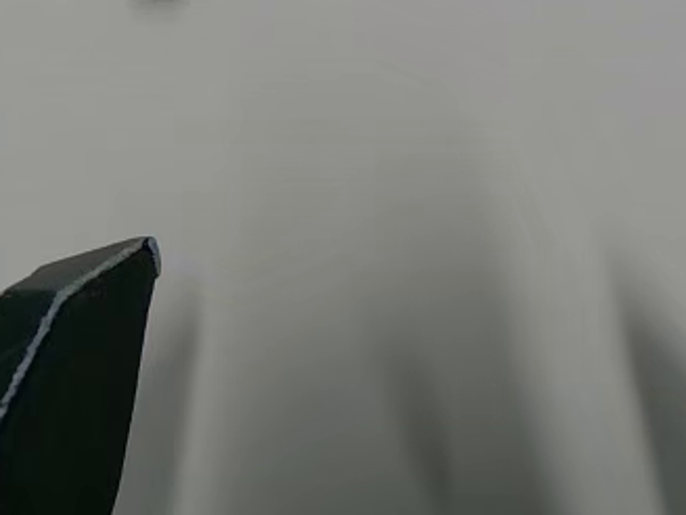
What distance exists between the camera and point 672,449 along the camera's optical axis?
0.124m

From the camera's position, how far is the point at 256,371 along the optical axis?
0.445 ft

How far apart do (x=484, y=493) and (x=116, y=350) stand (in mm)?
63

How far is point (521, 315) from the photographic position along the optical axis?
13.9 cm

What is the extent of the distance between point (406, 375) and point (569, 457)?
2.8cm

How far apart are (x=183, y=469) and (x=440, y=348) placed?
0.147 ft

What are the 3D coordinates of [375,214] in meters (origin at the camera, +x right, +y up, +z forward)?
(0.006, 0.008, 0.151)

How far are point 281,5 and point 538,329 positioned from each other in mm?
97

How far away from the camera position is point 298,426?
13.1 cm

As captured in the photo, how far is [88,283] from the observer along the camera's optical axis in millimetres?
80

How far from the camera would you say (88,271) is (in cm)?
8.3

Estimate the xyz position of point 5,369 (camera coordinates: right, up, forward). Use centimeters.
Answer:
(-2.7, -0.9, 6.8)

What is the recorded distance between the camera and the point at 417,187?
0.505 feet

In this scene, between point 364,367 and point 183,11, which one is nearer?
point 364,367

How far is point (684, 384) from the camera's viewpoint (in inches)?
5.11

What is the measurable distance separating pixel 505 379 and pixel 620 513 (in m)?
0.026

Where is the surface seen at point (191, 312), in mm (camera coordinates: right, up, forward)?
(-26, -9, 142)

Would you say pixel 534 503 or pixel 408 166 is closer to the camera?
pixel 534 503

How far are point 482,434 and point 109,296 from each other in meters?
0.066

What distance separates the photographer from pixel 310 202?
6.04 inches
